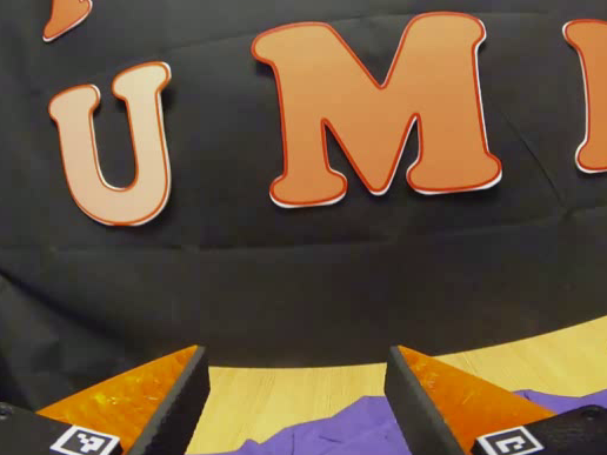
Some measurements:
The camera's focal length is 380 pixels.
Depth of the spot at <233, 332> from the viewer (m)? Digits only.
0.752
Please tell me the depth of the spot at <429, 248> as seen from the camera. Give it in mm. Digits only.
641
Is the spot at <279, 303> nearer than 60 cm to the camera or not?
No
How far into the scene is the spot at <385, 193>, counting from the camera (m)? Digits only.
0.618
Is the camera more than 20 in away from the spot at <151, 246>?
Yes
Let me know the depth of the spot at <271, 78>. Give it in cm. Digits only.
59.1
